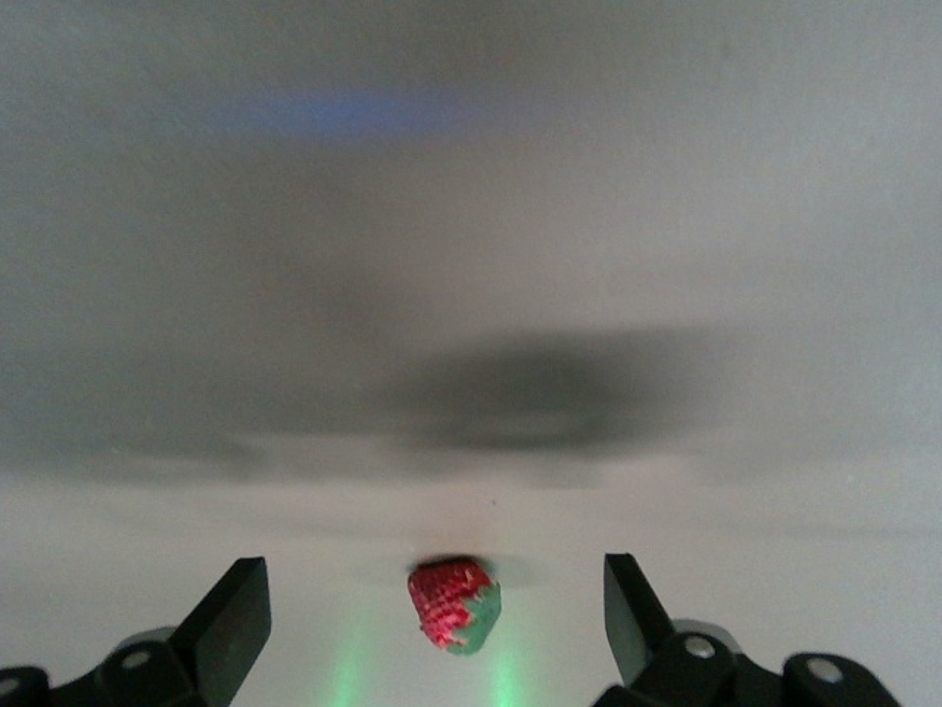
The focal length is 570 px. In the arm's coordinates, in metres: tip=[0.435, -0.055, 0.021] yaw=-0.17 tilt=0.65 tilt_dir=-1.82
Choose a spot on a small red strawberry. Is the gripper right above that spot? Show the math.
Small red strawberry: at (457, 597)
Where the gripper would land: (444, 481)
Error right in the picture ~ 0.004 m
Error up in the picture ~ -0.048 m
Picture right, in the arm's axes = (cos(yaw), sin(yaw)) = (cos(-0.17), sin(-0.17)) = (0.986, -0.169)
Picture up, in the arm's axes = (-sin(yaw), cos(yaw)) = (0.169, 0.986)
Move = error right * picture right + error up * picture up = 0.004 * (0.986, -0.169) + (-0.048) * (0.169, 0.986) = (-0.004, -0.048) m
Goal = tip + move = (0.435, -0.055) + (-0.004, -0.048) = (0.431, -0.103) m
Length of the move = sqrt((-0.004)**2 + (-0.048)**2) = 0.048 m
Lined up (within 0.02 m)? 0.048 >= 0.02, so no
